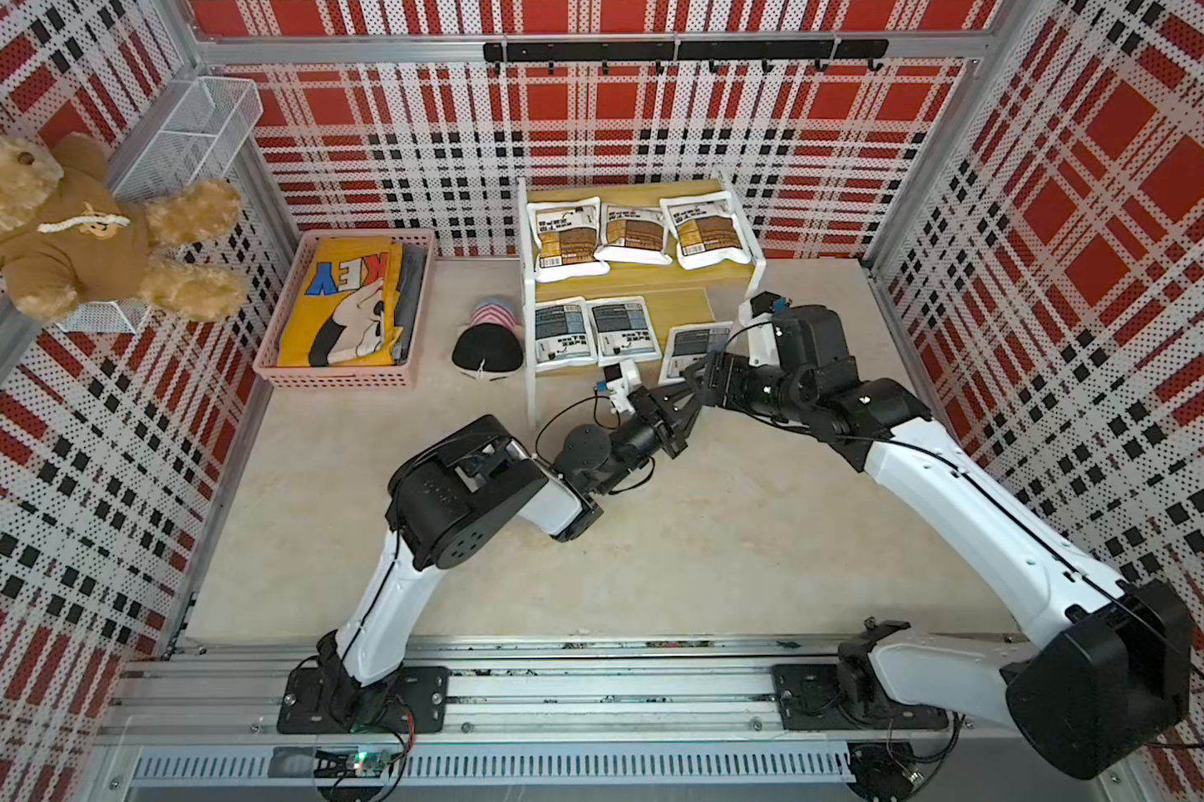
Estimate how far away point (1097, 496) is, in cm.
76.7
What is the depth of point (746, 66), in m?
0.972
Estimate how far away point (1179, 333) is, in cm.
66.3
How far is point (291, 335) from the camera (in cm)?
105.6
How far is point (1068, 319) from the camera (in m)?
0.811
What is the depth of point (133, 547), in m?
0.796
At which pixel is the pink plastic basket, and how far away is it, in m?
(347, 312), 1.063 m
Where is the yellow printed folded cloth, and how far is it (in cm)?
(344, 311), 106.3 cm
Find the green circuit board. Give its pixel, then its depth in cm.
(328, 762), 73.2 cm
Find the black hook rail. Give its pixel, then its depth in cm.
(709, 51), 92.8 cm
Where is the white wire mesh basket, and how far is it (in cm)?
(202, 134), 79.3 cm
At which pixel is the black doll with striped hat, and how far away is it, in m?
(489, 349), 0.999 m
